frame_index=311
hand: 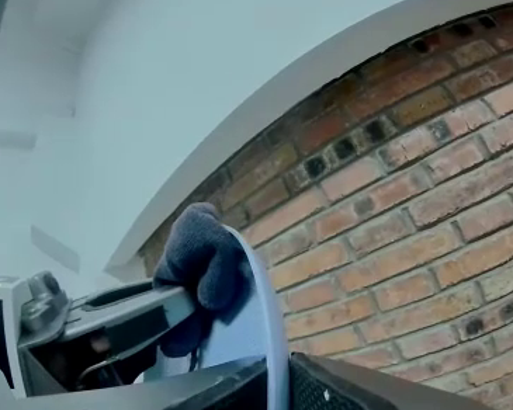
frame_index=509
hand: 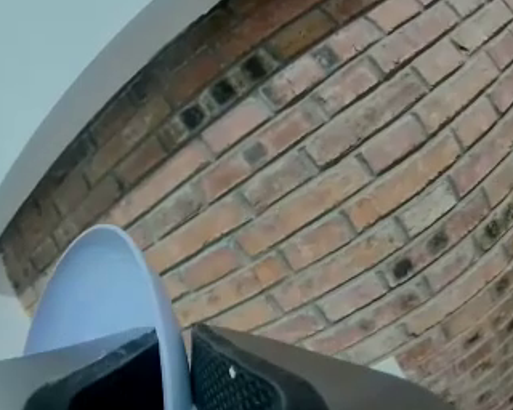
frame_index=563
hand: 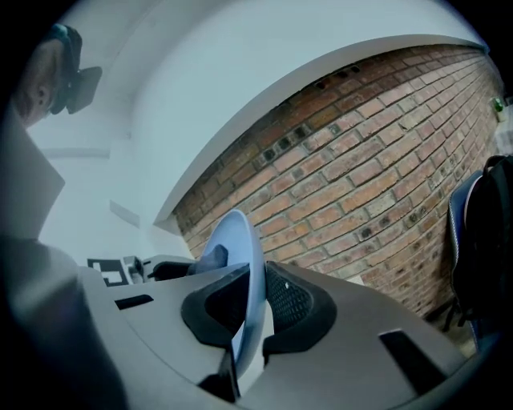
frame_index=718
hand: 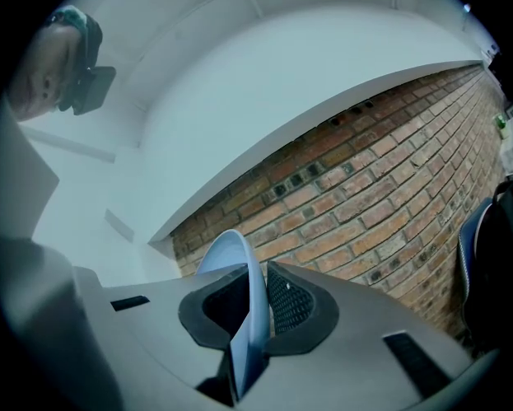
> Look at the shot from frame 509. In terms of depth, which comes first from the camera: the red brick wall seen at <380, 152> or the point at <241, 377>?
Checking the red brick wall seen at <380, 152> against the point at <241, 377>, the one with less depth is the point at <241, 377>.
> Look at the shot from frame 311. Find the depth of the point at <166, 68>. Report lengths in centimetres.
The distance from the camera to the point at <166, 68> comes out to 43.2 centimeters.
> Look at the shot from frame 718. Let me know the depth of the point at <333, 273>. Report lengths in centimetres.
From where the picture was taken, the point at <333, 273> is about 33.5 centimeters away.
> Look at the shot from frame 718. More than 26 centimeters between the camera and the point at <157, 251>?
yes
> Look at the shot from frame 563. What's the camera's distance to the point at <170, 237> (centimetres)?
The depth of the point at <170, 237> is 67.3 centimeters.
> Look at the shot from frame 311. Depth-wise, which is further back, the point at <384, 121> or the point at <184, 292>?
Depth comparison of the point at <384, 121> and the point at <184, 292>: the farther is the point at <384, 121>.
